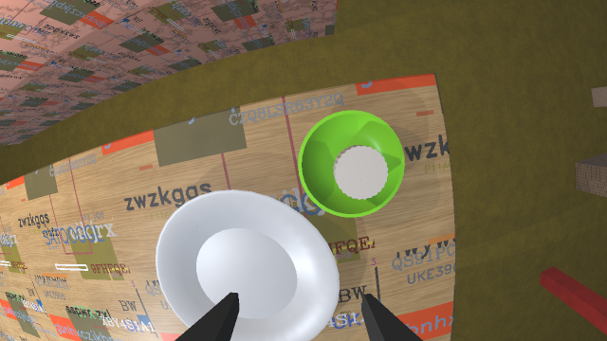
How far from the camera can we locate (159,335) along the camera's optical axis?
0.945ft

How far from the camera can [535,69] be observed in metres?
0.938

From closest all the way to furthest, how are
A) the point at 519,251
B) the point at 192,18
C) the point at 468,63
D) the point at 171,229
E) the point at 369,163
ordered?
the point at 369,163, the point at 171,229, the point at 192,18, the point at 468,63, the point at 519,251

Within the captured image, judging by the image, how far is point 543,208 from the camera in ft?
3.317

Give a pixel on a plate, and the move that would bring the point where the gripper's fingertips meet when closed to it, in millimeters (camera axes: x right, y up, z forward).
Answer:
(248, 264), offset (-52, -26, 132)

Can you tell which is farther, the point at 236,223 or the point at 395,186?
the point at 236,223

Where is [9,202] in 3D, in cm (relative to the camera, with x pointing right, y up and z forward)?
(-50.2, -5.4, 28.6)

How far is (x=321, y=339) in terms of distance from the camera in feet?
0.898

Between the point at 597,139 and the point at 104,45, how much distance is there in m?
2.252

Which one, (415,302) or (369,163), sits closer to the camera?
(369,163)

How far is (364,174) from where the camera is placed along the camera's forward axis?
218mm

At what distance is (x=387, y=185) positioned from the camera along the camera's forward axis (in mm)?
237

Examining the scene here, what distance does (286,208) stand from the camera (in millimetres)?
236

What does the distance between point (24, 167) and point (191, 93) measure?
1362 mm

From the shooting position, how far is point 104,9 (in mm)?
442

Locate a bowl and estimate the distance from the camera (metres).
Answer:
(330, 147), 0.245 metres

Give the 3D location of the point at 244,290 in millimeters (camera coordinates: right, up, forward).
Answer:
(-61, -124, 266)

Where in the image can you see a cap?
(360, 171)

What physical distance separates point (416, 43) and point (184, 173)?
104.2cm

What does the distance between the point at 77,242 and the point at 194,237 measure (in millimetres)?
199
